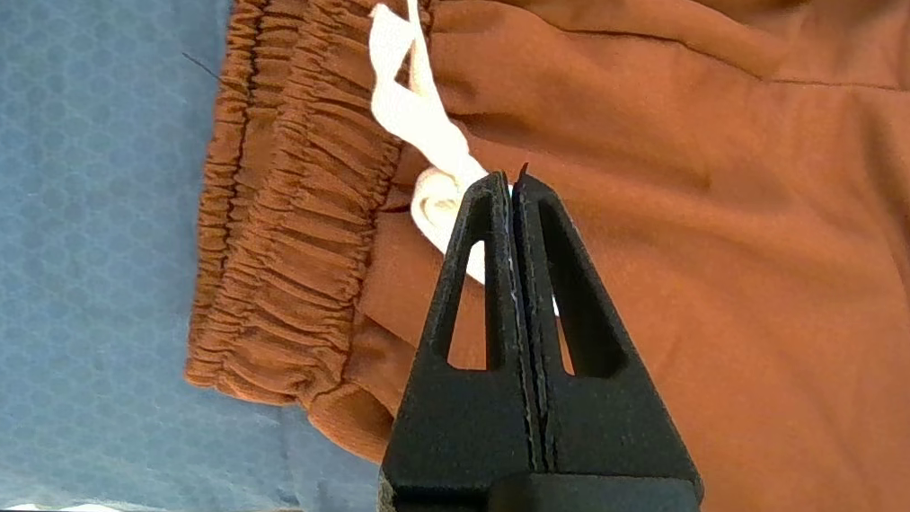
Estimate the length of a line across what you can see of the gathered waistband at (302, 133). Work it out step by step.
Real span: about 5.9 cm
Opposite edges: (215, 117), (400, 152)
Span in pixels = sqrt((400 - 215)^2 + (152 - 117)^2) = 188 px
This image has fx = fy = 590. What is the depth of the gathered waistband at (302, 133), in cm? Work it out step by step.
Distance = focal length * real span / span in pixels = 590 * 5.9 / 188 = 18.5 cm
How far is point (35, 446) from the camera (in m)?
0.195
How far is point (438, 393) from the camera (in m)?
0.080
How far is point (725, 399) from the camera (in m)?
0.215
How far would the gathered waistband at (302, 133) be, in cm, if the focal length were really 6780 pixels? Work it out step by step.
Distance = focal length * real span / span in pixels = 6780 * 5.9 / 188 = 212.8 cm
